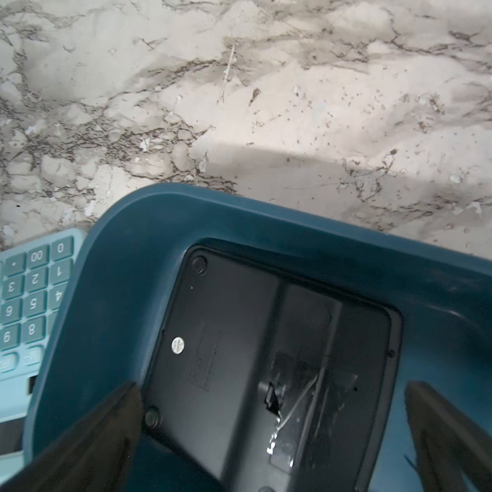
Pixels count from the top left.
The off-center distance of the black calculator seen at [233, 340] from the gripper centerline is two centimetres to the left.
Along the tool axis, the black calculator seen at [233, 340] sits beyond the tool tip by six centimetres.
